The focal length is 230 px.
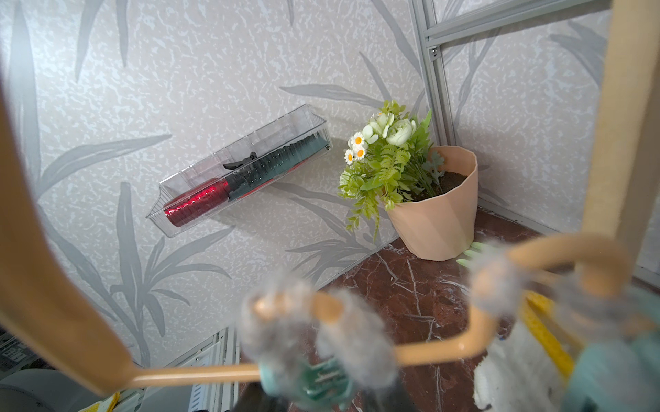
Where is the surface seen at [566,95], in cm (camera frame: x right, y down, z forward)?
(37.7, -16.1, 35.7)

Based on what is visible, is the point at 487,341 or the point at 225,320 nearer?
the point at 487,341

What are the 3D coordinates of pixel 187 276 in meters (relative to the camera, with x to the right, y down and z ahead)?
(-0.341, 0.165, 0.589)

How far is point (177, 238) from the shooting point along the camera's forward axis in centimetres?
54.6

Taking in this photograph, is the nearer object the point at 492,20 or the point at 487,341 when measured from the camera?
the point at 487,341

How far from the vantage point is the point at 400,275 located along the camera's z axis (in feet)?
1.783

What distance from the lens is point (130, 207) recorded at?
1.626 ft

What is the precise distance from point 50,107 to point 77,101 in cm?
4.3

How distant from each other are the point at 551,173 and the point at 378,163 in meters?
0.338

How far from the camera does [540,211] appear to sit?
494mm

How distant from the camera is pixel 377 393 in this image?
0.222ft

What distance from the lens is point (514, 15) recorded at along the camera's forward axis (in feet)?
1.141

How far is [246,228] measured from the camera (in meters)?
0.582

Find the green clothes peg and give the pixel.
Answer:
[321,383]

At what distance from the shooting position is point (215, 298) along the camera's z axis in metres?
0.633

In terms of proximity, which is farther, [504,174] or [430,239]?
[504,174]

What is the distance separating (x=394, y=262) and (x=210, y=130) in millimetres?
506

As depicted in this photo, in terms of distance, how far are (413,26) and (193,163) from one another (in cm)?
55.2
